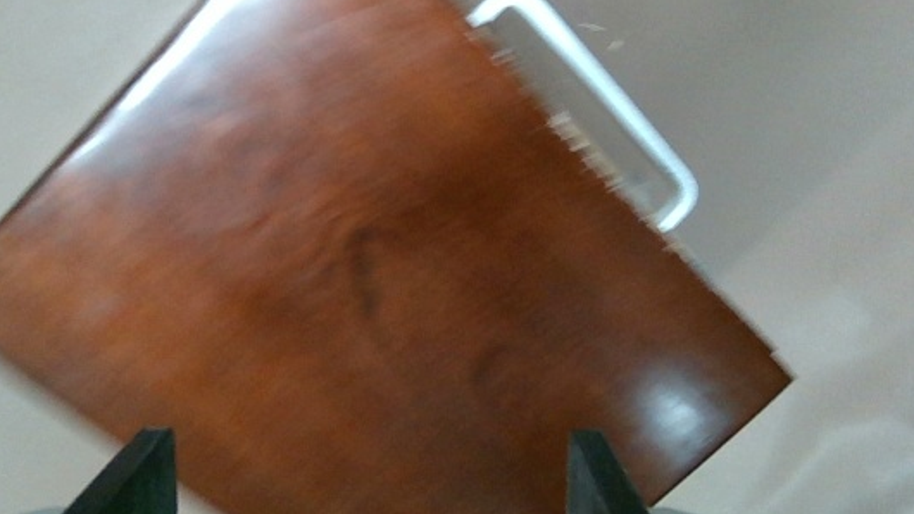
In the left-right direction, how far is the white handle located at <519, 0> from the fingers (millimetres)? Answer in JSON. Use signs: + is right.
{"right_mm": 86}
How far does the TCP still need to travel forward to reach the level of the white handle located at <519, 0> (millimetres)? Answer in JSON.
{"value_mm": 340}
